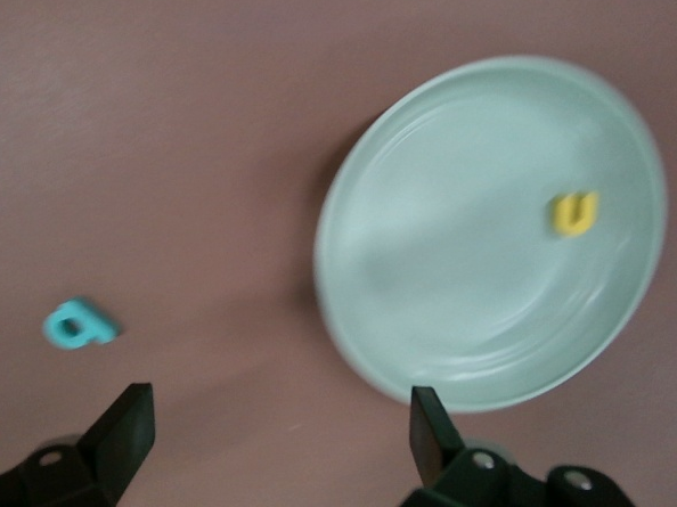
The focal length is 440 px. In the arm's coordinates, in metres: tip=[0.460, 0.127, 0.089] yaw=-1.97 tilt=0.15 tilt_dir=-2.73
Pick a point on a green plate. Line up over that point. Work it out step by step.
Green plate: pixel (461, 246)
Going straight down, the gripper lands at: (276, 302)
Error right in the image ≈ 0.109 m
Error up in the image ≈ 0.031 m
Image right, in the arm's axes = (cos(yaw), sin(yaw)) = (cos(-1.97), sin(-1.97)) = (-0.389, -0.921)
Image up, in the arm's axes = (-sin(yaw), cos(yaw)) = (0.921, -0.389)
Move = error right × image right + error up × image up = 0.109 × (-0.389, -0.921) + 0.031 × (0.921, -0.389) = (-0.014, -0.112) m
Target = tip + move = (0.460, 0.127) + (-0.014, -0.112) = (0.446, 0.015) m
Length of the move = √((-0.014)² + (-0.112)²) = 0.113 m
Lined up before the move (within 0.02 m)? 0.113 ≥ 0.02, so no
